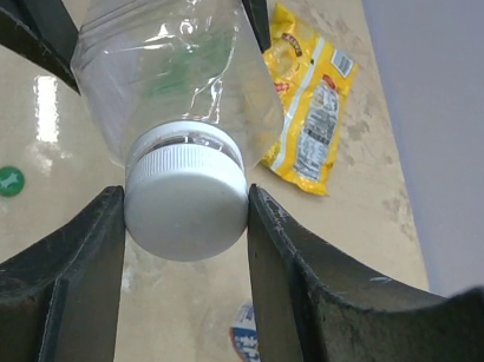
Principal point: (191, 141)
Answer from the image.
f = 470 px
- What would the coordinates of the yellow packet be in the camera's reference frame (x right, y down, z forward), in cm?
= (17.0, -9.7, 65.2)
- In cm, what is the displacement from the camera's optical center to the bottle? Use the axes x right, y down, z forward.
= (-0.5, -1.9, 17.1)
